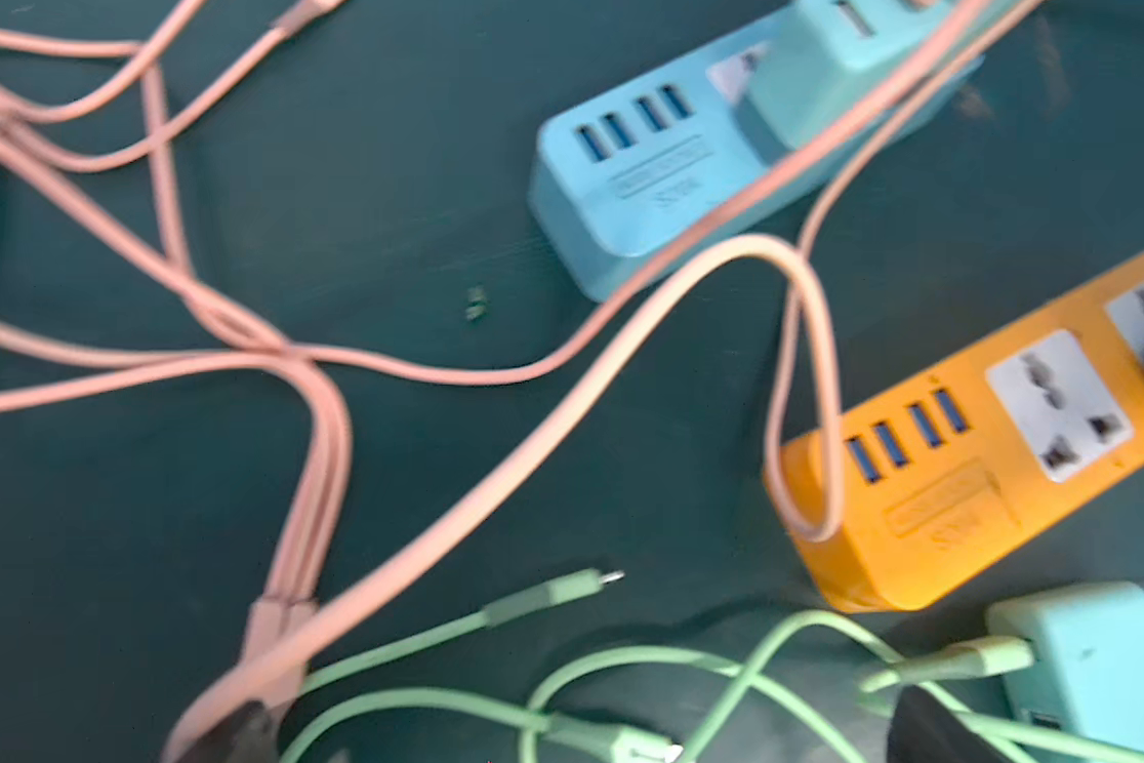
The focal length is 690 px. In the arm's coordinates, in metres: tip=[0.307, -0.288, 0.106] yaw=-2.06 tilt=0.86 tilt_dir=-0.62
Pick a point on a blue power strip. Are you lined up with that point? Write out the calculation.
Blue power strip: pixel (724, 150)
Spot straight below the gripper: (526, 659)
Offset right in the picture ≈ 0.054 m
Offset up in the picture ≈ 0.131 m
Picture right, in the arm's axes = (cos(yaw), sin(yaw)) = (cos(-2.06), sin(-2.06)) = (-0.470, -0.883)
Picture up, in the arm's axes = (-sin(yaw), cos(yaw)) = (0.883, -0.470)
Move = offset right · picture right + offset up · picture up = 0.054 · (-0.470, -0.883) + 0.131 · (0.883, -0.470) = (0.090, -0.109) m
New position = tip + move = (0.307, -0.288) + (0.090, -0.109) = (0.397, -0.397) m
Length of the move = √(0.090² + (-0.109)²) = 0.141 m
Lined up (within 0.02 m)? 0.141 ≥ 0.02, so no
